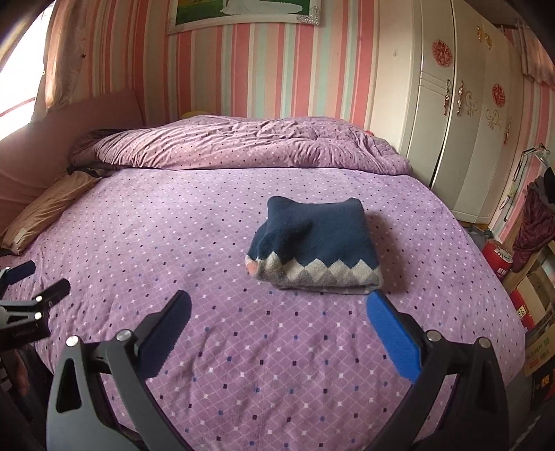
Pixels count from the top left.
Q1. Tell me the distance from the viewpoint to the rumpled duvet located at (242,145). Report lengths in meters. Roughly is fine. Number only.
A1. 0.94

Q2. Tell me the distance from the viewpoint to point (458,212). Report lengths in meters. Roughly is fine. Number only.
A2. 1.43

Q3. Tell me the distance from the viewpoint to point (158,283). Report lengths in meters. Roughly is fine. Number only.
A3. 0.41

Q4. Tell me the distance from the viewpoint to the bed located at (277,348). Report lengths in meters. Roughly is fine. Number only.
A4. 0.32

Q5. Tell me the distance from the viewpoint to point (340,58). Report lengths in meters. Roughly is fine. Number only.
A5. 1.31

Q6. Tell me the distance from the viewpoint to point (212,332). Report lengths in meters. Roughly is fine. Number only.
A6. 0.33

Q7. Estimate the camera's range to point (139,197). Report lengths in meters. Roughly is fine. Number only.
A7. 0.73

Q8. So how far away from us is point (381,229) in this picture? Report lengths in meters. Roughly is fine. Number only.
A8. 0.60

